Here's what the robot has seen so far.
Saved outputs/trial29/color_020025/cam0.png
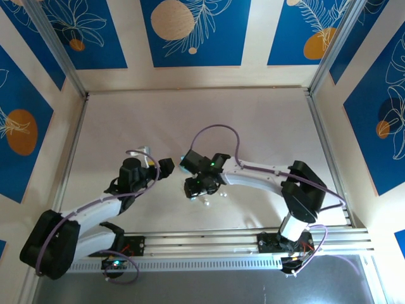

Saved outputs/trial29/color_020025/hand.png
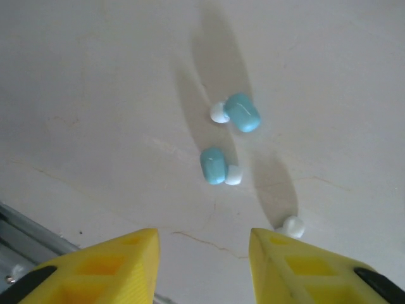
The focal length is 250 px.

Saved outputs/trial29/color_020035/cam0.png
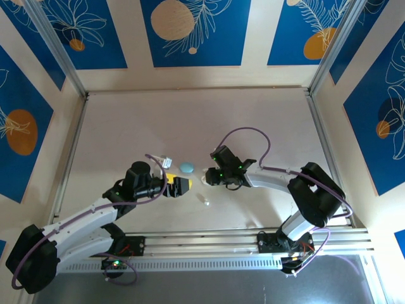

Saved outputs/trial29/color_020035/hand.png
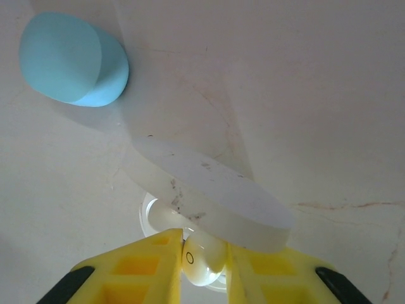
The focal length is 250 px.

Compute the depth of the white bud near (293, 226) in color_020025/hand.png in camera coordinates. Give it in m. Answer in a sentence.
Seen from the camera, the white bud near (293, 226) in color_020025/hand.png lies at a depth of 0.141 m.
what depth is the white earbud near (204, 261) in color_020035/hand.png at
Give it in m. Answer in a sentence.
The white earbud near (204, 261) in color_020035/hand.png sits 0.083 m from the camera.
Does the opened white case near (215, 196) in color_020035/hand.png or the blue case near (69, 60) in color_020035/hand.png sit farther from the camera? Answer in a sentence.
Of the pair the opened white case near (215, 196) in color_020035/hand.png and the blue case near (69, 60) in color_020035/hand.png, the one farther out is the blue case.
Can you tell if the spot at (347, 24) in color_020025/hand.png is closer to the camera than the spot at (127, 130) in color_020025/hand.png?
yep
